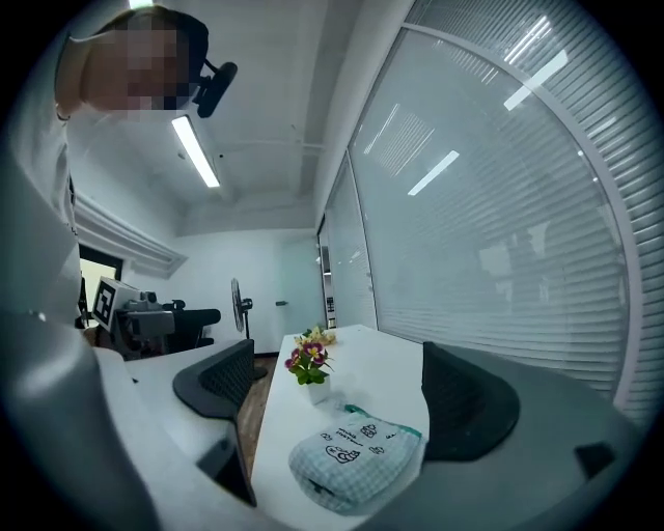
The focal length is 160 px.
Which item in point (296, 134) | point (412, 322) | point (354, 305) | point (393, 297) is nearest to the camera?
point (412, 322)

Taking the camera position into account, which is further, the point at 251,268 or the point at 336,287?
the point at 251,268

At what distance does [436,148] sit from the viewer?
0.448m

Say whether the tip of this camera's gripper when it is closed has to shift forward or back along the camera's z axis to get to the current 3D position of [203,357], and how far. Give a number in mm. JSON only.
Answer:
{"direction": "back", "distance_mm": 57}

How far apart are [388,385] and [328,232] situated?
2.054m

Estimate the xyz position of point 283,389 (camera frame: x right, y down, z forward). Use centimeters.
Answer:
(-14.5, 36.2, 37.9)

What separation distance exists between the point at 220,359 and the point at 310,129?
286.7 cm

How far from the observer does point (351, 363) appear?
1.746ft

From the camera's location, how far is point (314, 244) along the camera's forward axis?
10.154 ft

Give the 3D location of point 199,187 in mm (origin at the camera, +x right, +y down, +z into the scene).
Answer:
(-2627, -1554, 2336)

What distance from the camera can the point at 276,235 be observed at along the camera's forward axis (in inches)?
116.41

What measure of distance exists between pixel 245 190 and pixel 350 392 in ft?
12.174

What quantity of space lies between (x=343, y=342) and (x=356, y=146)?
144.9 centimetres

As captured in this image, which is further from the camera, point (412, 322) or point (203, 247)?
point (203, 247)

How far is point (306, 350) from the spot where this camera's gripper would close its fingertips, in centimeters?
27.7

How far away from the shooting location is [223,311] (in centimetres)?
241.3

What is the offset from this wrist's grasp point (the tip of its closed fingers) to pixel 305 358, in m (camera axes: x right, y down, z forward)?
(-0.058, 0.162, 0.226)

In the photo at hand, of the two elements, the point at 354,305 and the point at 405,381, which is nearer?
the point at 405,381

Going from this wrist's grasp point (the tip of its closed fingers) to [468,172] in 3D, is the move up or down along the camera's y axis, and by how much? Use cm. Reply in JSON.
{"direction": "up", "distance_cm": 34.4}

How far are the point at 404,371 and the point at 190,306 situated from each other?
344.7 centimetres

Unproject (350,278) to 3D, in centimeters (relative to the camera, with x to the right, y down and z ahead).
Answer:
(15.5, 11.5, 144.3)

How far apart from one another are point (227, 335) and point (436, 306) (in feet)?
10.143

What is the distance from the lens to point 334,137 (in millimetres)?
1548

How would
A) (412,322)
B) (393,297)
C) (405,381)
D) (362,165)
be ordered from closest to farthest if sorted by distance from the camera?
1. (405,381)
2. (412,322)
3. (393,297)
4. (362,165)

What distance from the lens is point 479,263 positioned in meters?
0.367

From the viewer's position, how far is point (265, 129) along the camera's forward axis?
174.5cm

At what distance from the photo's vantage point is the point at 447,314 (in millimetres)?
488
